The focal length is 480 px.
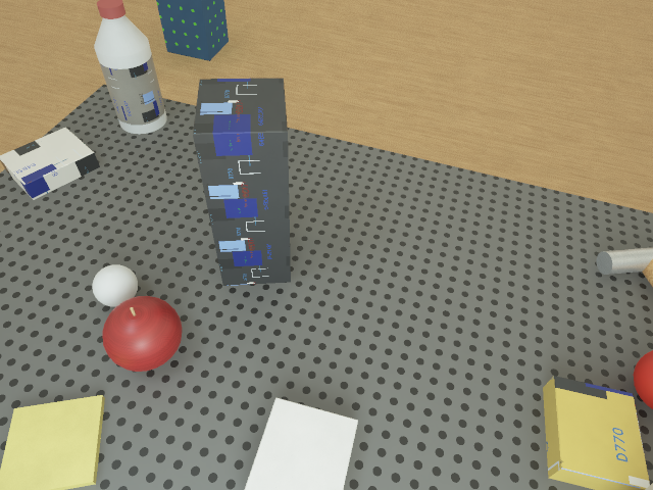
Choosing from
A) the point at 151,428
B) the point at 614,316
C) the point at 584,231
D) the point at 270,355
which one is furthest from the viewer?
the point at 584,231

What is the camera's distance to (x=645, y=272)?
21.69 inches

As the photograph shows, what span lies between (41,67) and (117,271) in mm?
1848

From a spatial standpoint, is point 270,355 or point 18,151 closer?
point 270,355

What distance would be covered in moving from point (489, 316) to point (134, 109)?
0.53 meters

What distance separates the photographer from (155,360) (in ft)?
1.41

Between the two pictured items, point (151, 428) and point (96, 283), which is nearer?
point (151, 428)

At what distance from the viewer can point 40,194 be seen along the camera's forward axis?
598 mm

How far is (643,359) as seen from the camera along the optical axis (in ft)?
1.48

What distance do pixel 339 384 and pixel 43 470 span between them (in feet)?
0.84

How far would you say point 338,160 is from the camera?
67.1 centimetres

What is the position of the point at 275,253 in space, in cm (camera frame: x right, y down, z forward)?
(-5.1, 0.9, 49.3)

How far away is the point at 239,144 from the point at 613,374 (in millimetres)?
421

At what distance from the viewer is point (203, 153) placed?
38.8 cm

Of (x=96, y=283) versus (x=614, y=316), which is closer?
(x=96, y=283)

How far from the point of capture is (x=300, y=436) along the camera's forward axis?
40.0cm

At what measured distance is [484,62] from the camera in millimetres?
2094

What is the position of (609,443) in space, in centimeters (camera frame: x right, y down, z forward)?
(23.8, 16.7, 40.6)

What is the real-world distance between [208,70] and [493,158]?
45.73 inches

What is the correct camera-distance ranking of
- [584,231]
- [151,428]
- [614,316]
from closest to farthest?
[151,428]
[614,316]
[584,231]

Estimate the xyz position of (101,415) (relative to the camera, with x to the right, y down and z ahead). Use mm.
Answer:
(-198, 151, 426)

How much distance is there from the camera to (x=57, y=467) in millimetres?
395

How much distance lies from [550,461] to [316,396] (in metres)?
0.21
